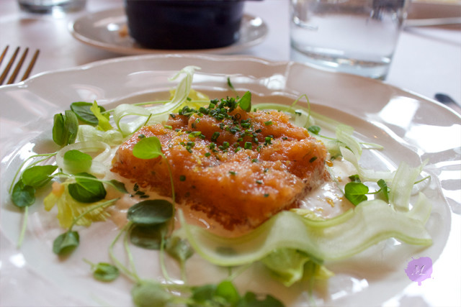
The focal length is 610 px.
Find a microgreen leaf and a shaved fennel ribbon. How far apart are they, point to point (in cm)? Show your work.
Microgreen leaf: at (150, 212), depth ≈ 27.0 cm
Shaved fennel ribbon: at (315, 234), depth ≈ 25.6 cm
Difference across the image ≈ 7.2 cm
Depth difference = 27.0 - 25.6 = 1.4 cm
Distance = sqrt(difference across the image^2 + depth difference^2) = sqrt(7.2^2 + 1.4^2) = 7.3 cm
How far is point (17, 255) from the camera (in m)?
0.244
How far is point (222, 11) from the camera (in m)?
0.450
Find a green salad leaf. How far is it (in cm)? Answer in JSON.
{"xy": [86, 188], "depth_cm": 27.6}
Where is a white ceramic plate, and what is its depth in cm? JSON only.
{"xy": [124, 44], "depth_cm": 48.2}
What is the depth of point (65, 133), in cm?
31.6
